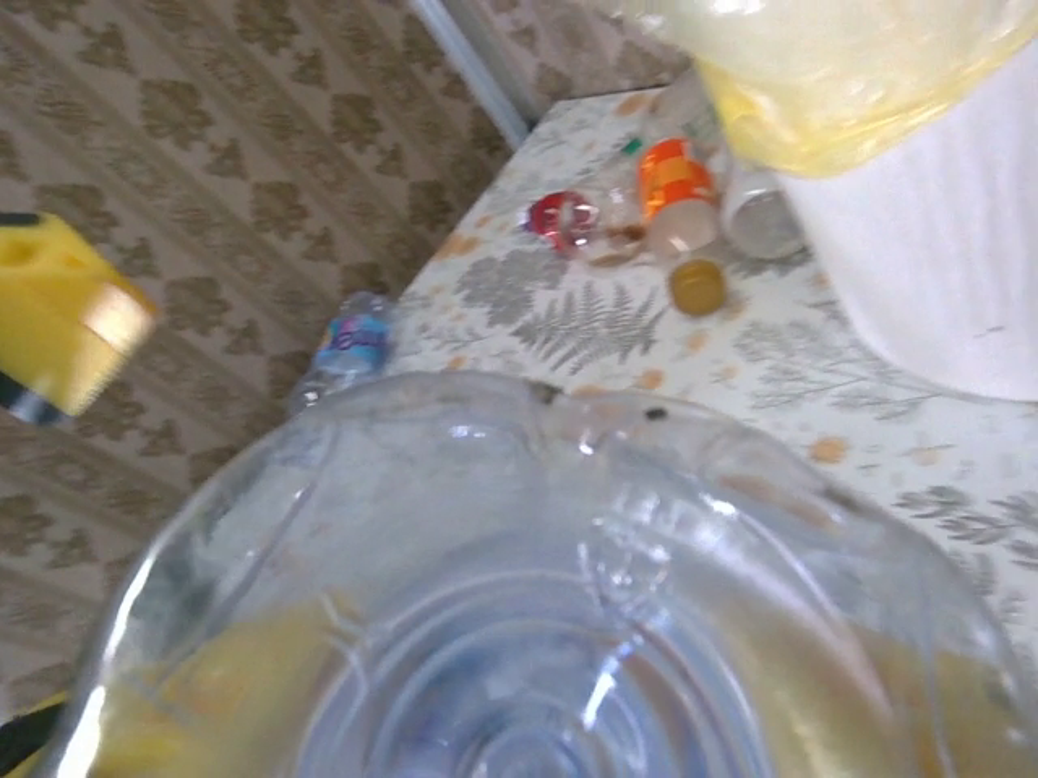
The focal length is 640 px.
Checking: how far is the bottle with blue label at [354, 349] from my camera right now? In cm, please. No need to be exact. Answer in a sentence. The estimated depth of the bottle with blue label at [354, 349] from the camera is 66 cm.
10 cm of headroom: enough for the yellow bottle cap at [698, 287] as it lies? yes
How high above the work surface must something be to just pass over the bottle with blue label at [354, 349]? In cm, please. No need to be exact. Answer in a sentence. Measured up from the work surface, the highest point of the bottle with blue label at [354, 349] is at 5 cm.
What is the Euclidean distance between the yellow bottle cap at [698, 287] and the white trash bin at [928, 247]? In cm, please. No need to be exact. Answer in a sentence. The distance separating the yellow bottle cap at [698, 287] and the white trash bin at [928, 247] is roughly 20 cm.
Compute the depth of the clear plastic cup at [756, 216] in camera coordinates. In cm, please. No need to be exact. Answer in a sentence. The clear plastic cup at [756, 216] lies at roughly 43 cm from the camera.
